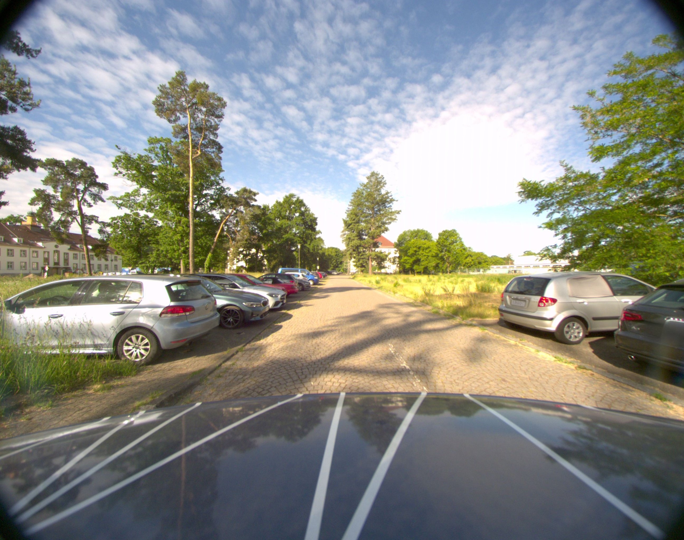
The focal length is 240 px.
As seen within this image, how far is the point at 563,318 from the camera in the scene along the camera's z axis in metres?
4.83

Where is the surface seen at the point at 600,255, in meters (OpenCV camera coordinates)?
(8.85, -0.58, 8.25)

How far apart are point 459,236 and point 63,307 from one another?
211 feet

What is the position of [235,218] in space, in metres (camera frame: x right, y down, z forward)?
(-23.36, -11.68, 52.21)

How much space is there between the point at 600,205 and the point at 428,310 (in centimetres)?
644

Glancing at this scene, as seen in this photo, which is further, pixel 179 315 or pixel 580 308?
pixel 580 308

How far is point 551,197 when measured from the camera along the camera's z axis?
8.28 m

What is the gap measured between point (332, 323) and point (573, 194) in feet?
30.4

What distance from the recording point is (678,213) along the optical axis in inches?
353

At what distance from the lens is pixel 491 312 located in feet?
26.2

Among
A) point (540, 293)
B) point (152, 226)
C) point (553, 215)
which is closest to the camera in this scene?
point (540, 293)

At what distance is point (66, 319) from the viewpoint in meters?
3.74

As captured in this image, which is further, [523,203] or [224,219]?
[224,219]

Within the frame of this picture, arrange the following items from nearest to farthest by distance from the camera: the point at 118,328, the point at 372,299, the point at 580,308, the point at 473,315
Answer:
the point at 118,328
the point at 580,308
the point at 473,315
the point at 372,299

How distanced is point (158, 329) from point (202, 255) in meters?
52.3

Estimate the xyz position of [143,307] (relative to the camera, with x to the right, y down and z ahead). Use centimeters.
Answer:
(-329, 58, 396)

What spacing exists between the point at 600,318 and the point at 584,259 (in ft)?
16.9

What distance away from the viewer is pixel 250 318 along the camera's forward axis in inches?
252

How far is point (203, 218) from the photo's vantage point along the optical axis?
49.1m

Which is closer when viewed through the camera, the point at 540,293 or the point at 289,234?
the point at 540,293

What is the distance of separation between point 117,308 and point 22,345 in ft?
3.41

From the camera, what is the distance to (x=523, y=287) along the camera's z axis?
20.2 ft

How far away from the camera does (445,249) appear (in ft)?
188
